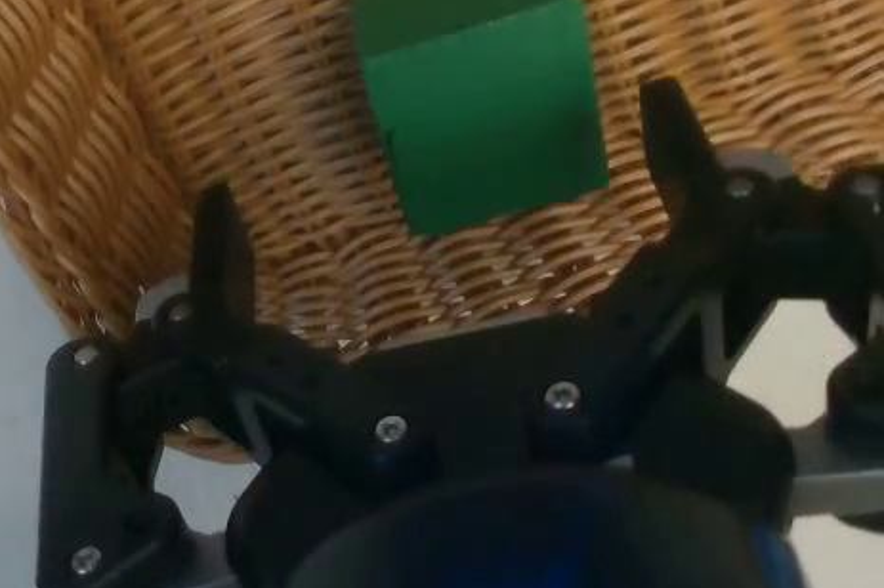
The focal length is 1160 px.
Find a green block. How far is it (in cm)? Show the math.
Pixel: (474, 46)
Edge pixels: (373, 109), (589, 50)
Size in the image = sqrt((589 - 373)^2 + (109 - 50)^2) = 224 px
True size ≈ 4.9 cm
Distance from the camera = focal length * true size / size in the image = 1160 * 4.9 / 224 = 25.4 cm
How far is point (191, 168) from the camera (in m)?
0.330
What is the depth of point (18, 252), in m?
0.284
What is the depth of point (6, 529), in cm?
42.4
